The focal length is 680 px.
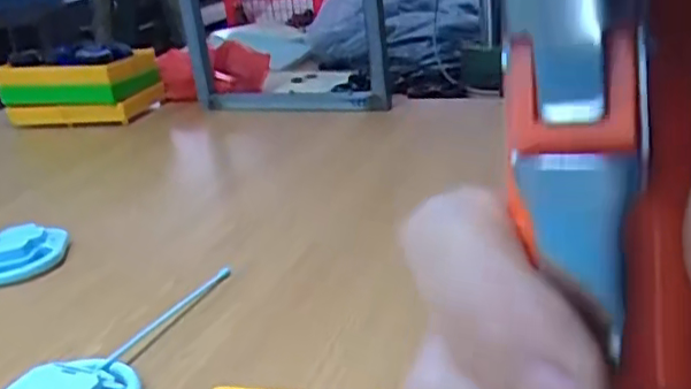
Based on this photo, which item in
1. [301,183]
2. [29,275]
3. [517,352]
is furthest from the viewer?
[301,183]

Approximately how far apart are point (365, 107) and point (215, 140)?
0.323m

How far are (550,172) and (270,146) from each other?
47.25 inches

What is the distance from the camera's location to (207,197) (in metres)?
1.387

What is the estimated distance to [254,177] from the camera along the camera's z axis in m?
1.345

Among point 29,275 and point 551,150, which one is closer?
point 551,150

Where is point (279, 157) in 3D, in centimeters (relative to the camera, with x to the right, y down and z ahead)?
(-12.6, -7.2, 130.2)

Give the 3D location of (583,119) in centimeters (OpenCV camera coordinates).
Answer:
(3.5, -1.1, 9.8)

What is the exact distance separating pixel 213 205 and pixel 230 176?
83 mm

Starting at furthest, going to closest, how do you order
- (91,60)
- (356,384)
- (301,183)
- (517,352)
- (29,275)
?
(301,183) → (91,60) → (29,275) → (356,384) → (517,352)

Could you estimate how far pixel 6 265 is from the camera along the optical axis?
690 mm

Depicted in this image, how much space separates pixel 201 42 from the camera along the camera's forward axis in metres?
1.200

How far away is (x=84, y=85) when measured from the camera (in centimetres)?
122.1

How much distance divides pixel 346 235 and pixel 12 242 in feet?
2.550

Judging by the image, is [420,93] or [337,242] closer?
[420,93]

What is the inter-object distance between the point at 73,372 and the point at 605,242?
454 mm

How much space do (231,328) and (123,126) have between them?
2.791 feet

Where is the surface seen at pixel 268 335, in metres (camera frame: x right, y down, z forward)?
(-0.057, 0.104, 0.496)

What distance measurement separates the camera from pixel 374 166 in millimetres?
1288

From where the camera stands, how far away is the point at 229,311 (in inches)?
21.05

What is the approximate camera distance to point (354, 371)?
0.495 metres

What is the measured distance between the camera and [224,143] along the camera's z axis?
1298 millimetres

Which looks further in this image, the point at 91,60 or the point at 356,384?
the point at 91,60
